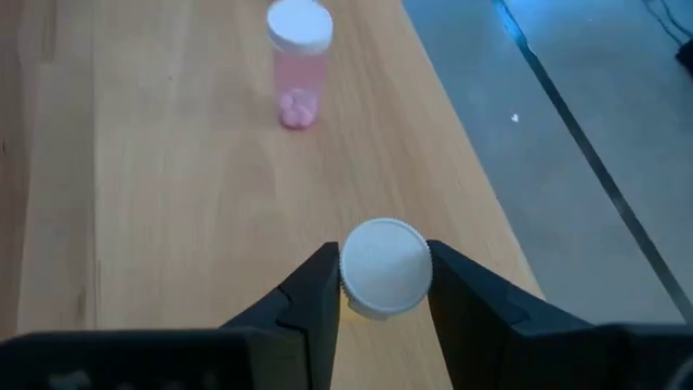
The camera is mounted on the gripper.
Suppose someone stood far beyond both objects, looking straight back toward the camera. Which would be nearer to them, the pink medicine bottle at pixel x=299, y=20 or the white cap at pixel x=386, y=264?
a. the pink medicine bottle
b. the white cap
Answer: a. the pink medicine bottle
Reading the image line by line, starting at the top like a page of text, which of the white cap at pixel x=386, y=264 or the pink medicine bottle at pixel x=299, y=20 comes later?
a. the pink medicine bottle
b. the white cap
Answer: b. the white cap
